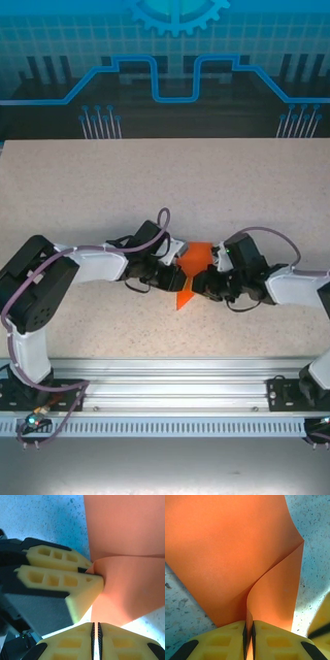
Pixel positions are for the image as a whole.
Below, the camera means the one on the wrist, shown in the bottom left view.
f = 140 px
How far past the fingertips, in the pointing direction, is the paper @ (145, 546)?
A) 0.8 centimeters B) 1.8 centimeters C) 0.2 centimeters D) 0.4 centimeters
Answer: B) 1.8 centimeters
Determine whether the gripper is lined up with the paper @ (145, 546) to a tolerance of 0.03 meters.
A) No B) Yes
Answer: A) No
